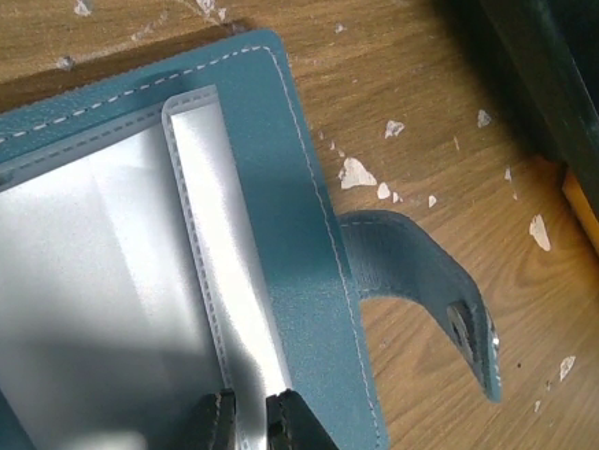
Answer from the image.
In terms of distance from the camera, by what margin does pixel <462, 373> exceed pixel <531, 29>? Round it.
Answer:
About 5 cm.
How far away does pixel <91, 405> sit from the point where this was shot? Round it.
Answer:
About 7 cm.
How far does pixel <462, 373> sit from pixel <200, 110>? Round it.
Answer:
About 13 cm.
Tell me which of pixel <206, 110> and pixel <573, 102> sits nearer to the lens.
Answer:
Pixel <206, 110>.
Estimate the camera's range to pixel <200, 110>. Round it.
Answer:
About 9 cm.
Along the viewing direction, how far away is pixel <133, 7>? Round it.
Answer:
About 8 cm.
